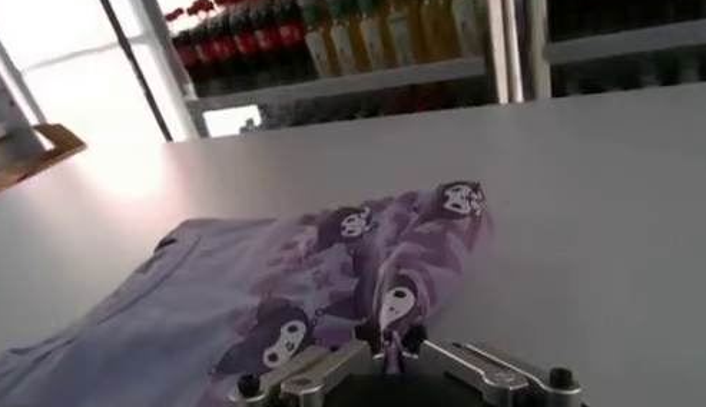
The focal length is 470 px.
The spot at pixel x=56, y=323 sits 35.7 cm from the camera.
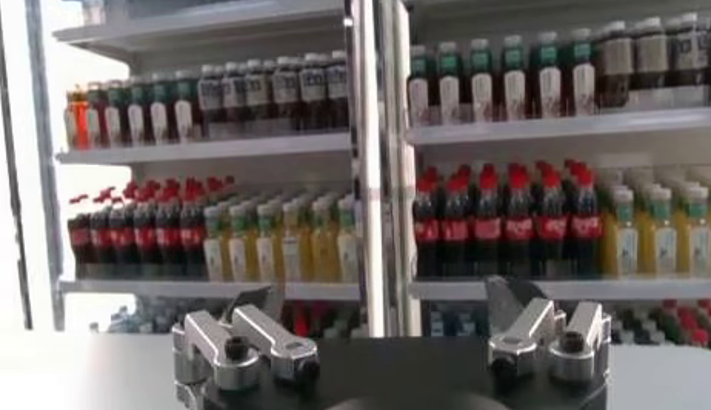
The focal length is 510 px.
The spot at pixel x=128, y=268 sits 140.0 cm from the camera.
